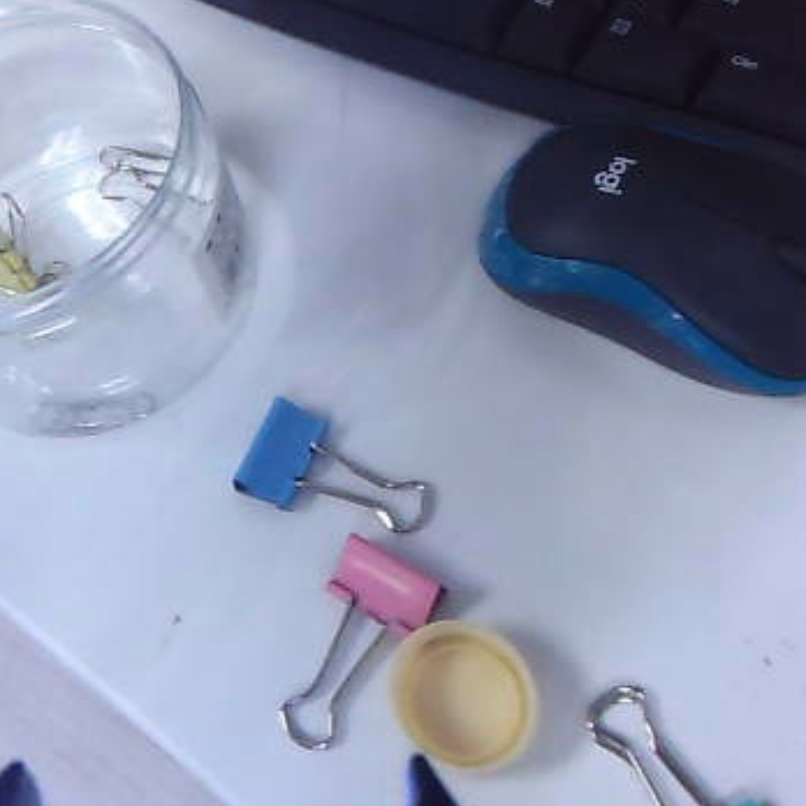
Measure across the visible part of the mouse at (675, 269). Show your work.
Physical span ≈ 5.5 cm
Endpoints: (639, 351), (729, 148)
Span in pixels = √((729 − 639)² + (351 − 148)²) = 222 px
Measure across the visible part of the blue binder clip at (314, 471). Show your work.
Physical span ≈ 4.8 cm
Endpoints: (253, 440), (419, 526)
Span in pixels = √((419 − 253)² + (526 − 440)²) = 187 px
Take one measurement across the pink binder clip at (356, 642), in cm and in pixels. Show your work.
Physical span ≈ 4.8 cm
Endpoints: (305, 746), (397, 561)
Span in pixels = √((397 − 305)² + (746 − 561)²) = 207 px
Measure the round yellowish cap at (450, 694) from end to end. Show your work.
Physical span ≈ 3.2 cm
Endpoints: (392, 694), (536, 694)
Span in pixels = 536 − 392 = 144 px
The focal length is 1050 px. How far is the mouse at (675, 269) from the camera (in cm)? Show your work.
Distance = focal length × physical span ÷ span in pixels = 1050 × 5.5 ÷ 222 = 26.0 cm
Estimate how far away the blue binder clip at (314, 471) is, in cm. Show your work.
Distance = focal length × physical span ÷ span in pixels = 1050 × 4.8 ÷ 187 = 27.0 cm
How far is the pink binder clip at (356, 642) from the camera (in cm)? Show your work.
Distance = focal length × physical span ÷ span in pixels = 1050 × 4.8 ÷ 207 = 24.3 cm
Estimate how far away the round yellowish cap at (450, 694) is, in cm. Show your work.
Distance = focal length × physical span ÷ span in pixels = 1050 × 3.2 ÷ 144 = 23.3 cm
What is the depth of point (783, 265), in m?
0.250
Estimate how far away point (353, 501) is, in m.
0.268
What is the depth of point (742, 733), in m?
0.232
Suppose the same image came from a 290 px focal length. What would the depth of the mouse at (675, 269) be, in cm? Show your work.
Distance = focal length × physical span ÷ span in pixels = 290 × 5.5 ÷ 222 = 7.2 cm
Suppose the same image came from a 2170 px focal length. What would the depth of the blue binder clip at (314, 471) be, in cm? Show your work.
Distance = focal length × physical span ÷ span in pixels = 2170 × 4.8 ÷ 187 = 55.7 cm
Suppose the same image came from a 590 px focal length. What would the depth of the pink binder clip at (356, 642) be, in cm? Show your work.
Distance = focal length × physical span ÷ span in pixels = 590 × 4.8 ÷ 207 = 13.7 cm
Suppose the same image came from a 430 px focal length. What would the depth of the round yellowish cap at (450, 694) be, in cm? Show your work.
Distance = focal length × physical span ÷ span in pixels = 430 × 3.2 ÷ 144 = 9.6 cm
